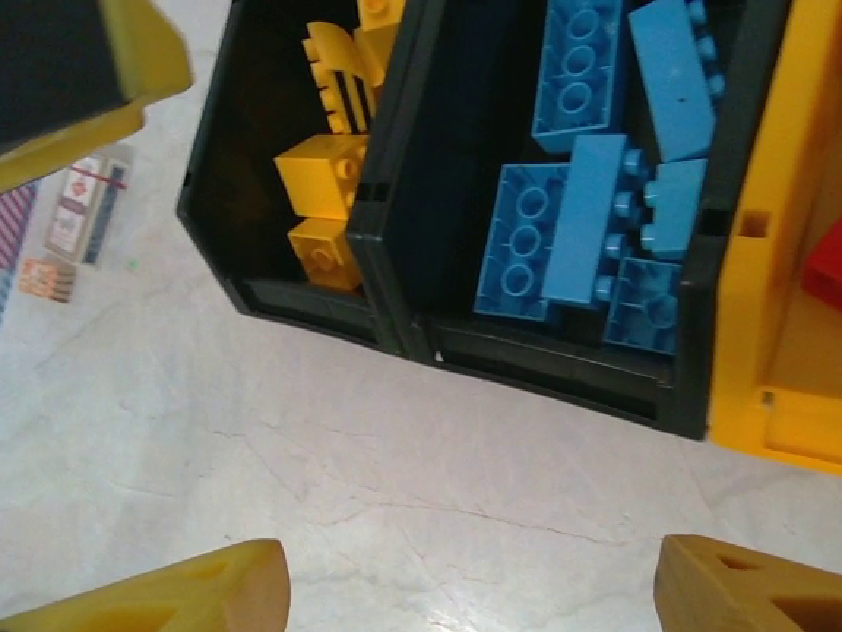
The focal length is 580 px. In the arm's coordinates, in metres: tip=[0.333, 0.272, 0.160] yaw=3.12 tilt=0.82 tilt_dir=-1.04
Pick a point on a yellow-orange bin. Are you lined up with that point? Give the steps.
Yellow-orange bin: pixel (747, 307)
Where the gripper would land if lowered straight down: (658, 515)
Gap right in the image ≈ 0.042 m
Gap up in the image ≈ 0.054 m
Image right, in the arm's axes = (cos(yaw), sin(yaw)) = (cos(3.12), sin(3.12)) = (-1.000, 0.022)
Image up, in the arm's axes = (-sin(yaw), cos(yaw)) = (-0.022, -1.000)
Move = gap right × image right + gap up × image up = 0.042 × (-1.000, 0.022) + 0.054 × (-0.022, -1.000) = (-0.043, -0.053) m
New position = tip + move = (0.333, 0.272) + (-0.043, -0.053) = (0.290, 0.219) m
Length of the move = √((-0.043)² + (-0.053)²) = 0.068 m
Lined up (within 0.02 m)? 0.068 ≥ 0.02, so no
